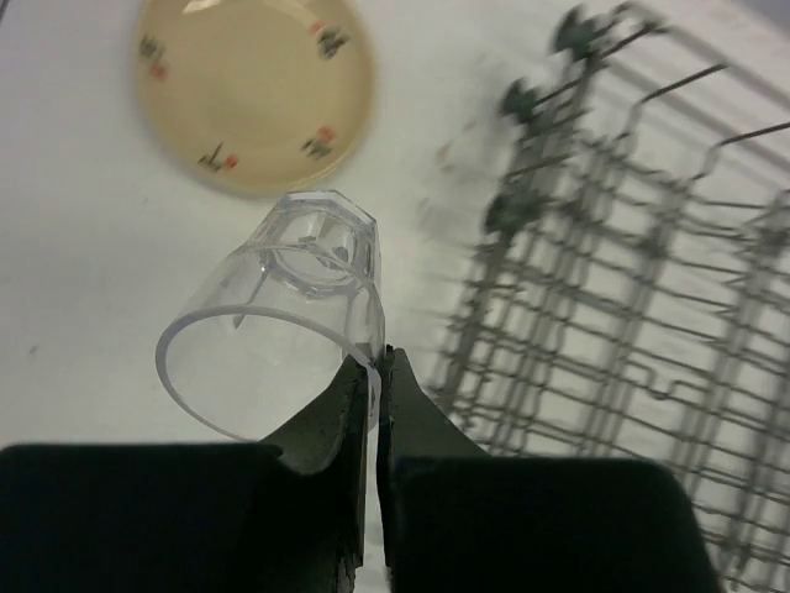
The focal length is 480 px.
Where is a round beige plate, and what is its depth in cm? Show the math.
Position in the image: (256, 87)
Edges: (140, 95), (372, 95)
Apparent span = 372 - 140 = 232 px
Real span ≈ 14.6 cm
Distance from the camera = focal length × real span / apparent span = 480 × 14.6 / 232 = 30.2 cm
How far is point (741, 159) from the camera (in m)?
0.432
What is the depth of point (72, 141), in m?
0.309
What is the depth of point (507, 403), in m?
0.394
